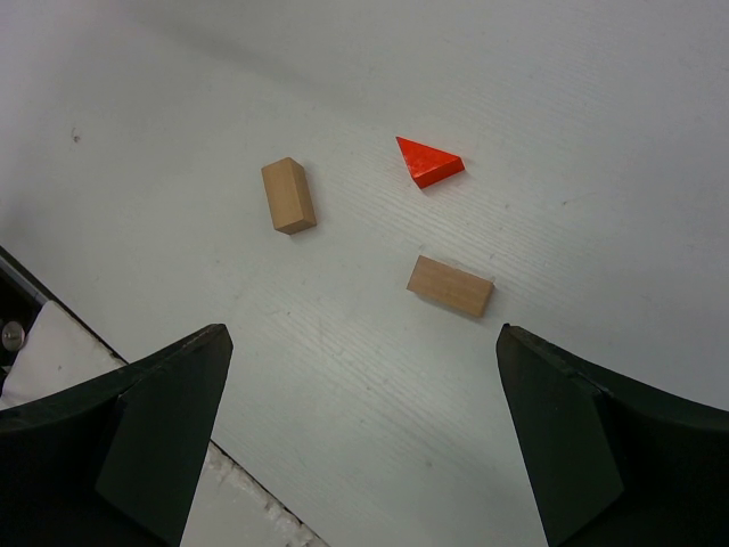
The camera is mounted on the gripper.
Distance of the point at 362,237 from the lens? About 33.1 cm
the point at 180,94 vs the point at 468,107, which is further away The point at 180,94
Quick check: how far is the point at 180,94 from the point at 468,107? About 25.6 cm
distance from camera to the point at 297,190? About 32.8 cm
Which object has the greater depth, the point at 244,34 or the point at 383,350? The point at 244,34
